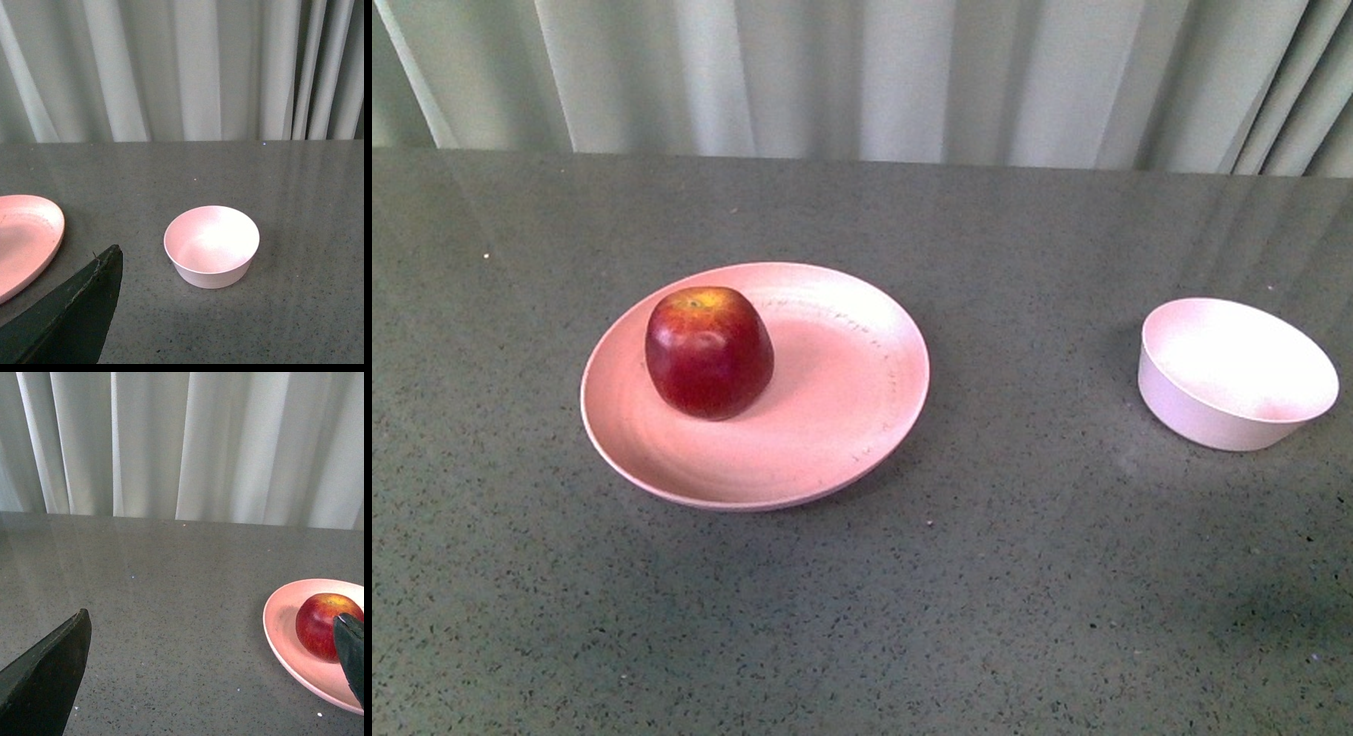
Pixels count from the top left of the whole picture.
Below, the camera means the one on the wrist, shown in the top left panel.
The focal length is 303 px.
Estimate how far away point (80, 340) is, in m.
0.07
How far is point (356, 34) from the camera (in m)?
0.58
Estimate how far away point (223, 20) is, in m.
0.58
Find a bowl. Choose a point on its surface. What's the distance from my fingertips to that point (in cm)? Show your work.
Where the fingertips would meet: pixel (246, 253), depth: about 10.0 cm
Bowl: pixel (212, 246), depth: about 43.0 cm
Ahead = object depth - fingertip depth = 43.0 - 10.0 = 33.0 cm
Right of the fingertips: about -2.3 cm
Down from the fingertips: about 6.5 cm
Straight-line distance = sqrt(ahead^2 + right^2 + down^2) = sqrt(33.0^2 + (-2.3)^2 + 6.5^2) = 33.7 cm
